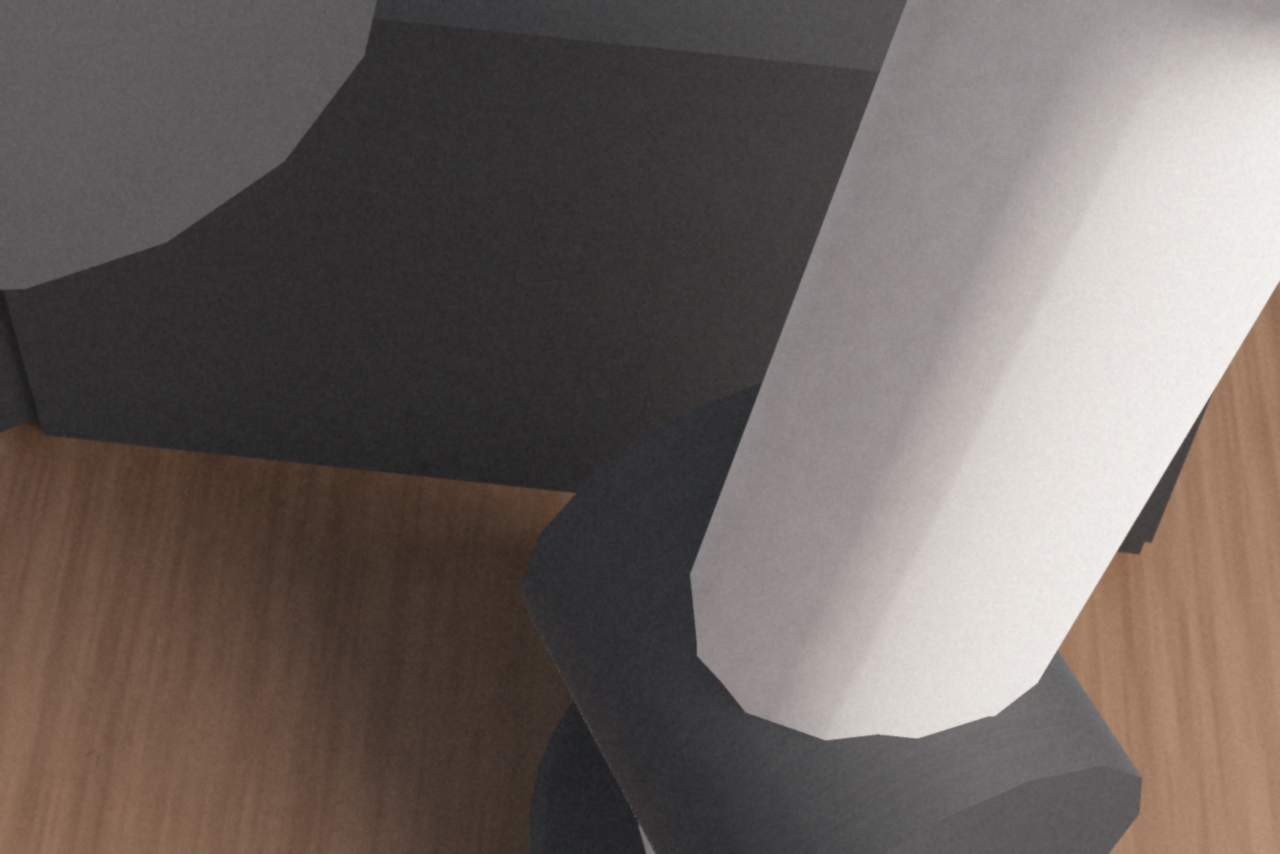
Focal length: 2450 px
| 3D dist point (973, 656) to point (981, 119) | 13.0 cm |
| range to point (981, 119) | 37.8 cm |
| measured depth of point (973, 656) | 47.0 cm |
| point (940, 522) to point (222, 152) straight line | 14.8 cm |
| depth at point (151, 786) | 64.0 cm |
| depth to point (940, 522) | 43.7 cm |
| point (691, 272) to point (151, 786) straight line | 19.5 cm |
